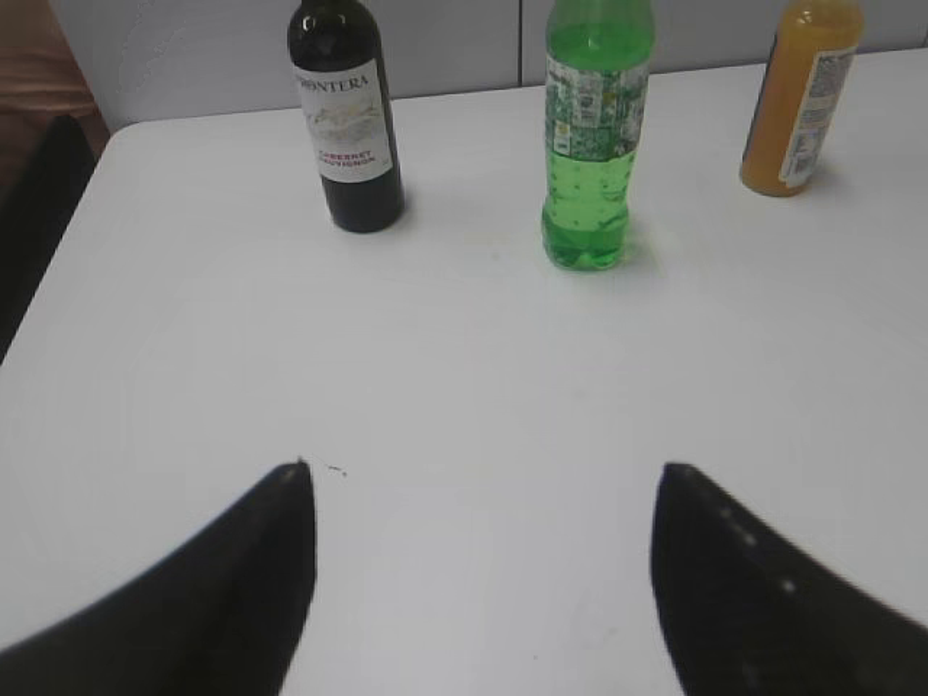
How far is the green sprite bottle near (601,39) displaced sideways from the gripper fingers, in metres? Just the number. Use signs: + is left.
-0.064

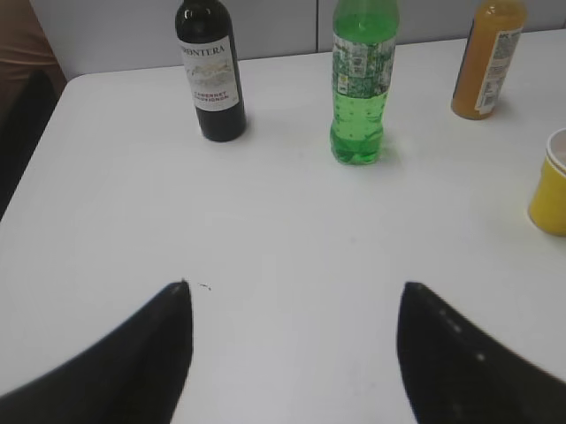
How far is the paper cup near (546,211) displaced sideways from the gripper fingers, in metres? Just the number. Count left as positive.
-0.236

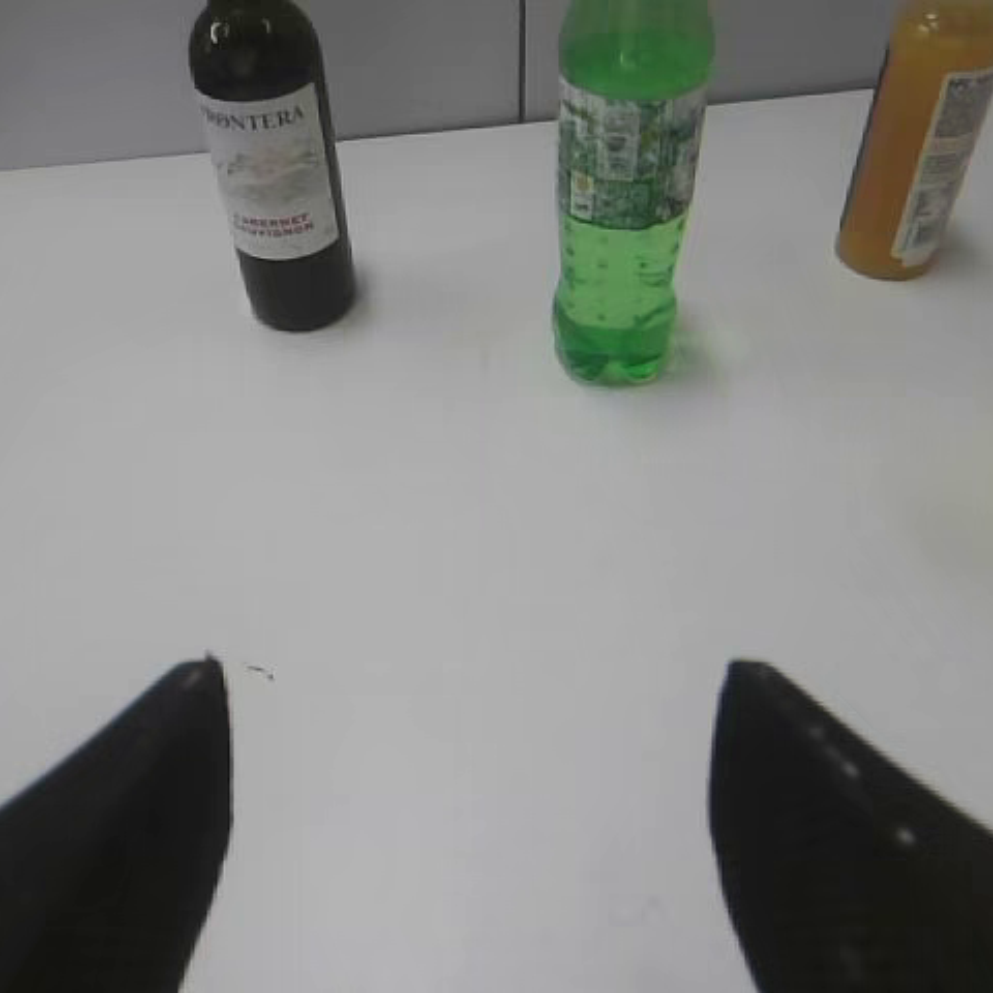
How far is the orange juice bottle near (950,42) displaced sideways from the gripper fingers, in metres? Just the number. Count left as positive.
-0.209

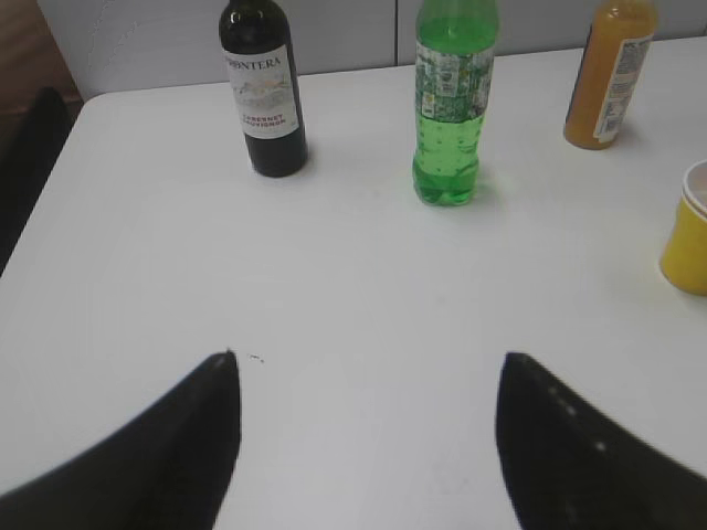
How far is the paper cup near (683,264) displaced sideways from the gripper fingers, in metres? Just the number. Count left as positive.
-0.236

